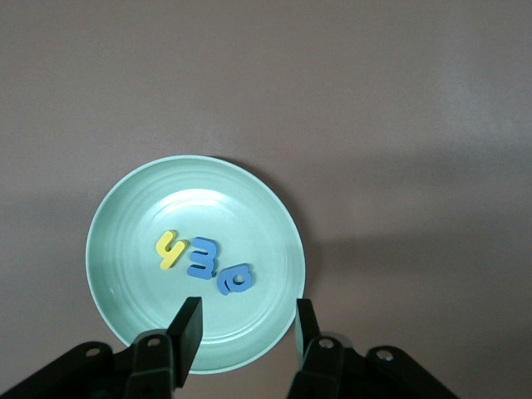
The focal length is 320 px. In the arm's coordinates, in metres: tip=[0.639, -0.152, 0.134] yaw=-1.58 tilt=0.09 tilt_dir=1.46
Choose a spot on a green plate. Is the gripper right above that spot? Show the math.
Green plate: pixel (196, 195)
Going straight down, the gripper lands at: (269, 258)
Error right in the picture ~ -0.068 m
Error up in the picture ~ 0.059 m
Picture right, in the arm's axes = (cos(yaw), sin(yaw)) = (cos(-1.58), sin(-1.58)) = (-0.009, -1.000)
Picture up, in the arm's axes = (-sin(yaw), cos(yaw)) = (1.000, -0.009)
Move = error right * picture right + error up * picture up = -0.068 * (-0.009, -1.000) + 0.059 * (1.000, -0.009) = (0.060, 0.067) m
Target = tip + move = (0.639, -0.152) + (0.060, 0.067) = (0.699, -0.085) m
Length of the move = sqrt(0.060**2 + 0.067**2) = 0.090 m
Lined up (within 0.02 m)? 0.090 >= 0.02, so no
